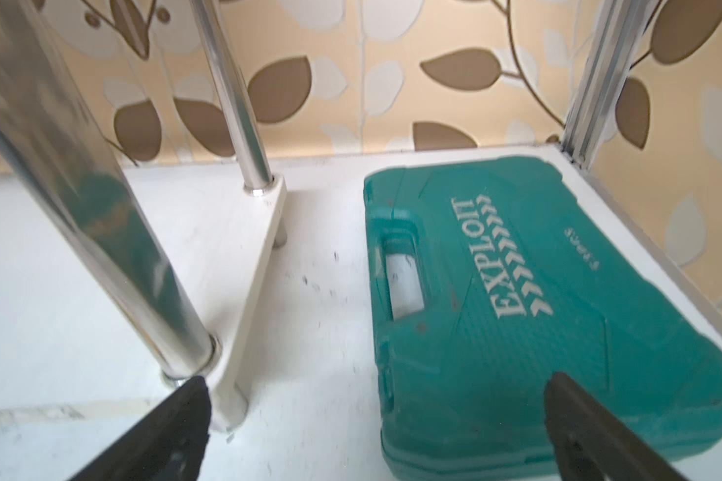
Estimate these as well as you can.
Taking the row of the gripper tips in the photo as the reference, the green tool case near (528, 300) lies above it.
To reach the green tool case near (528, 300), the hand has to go right.
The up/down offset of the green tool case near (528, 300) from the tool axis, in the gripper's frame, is 0.050 m down.
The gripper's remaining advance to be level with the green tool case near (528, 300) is 0.097 m.
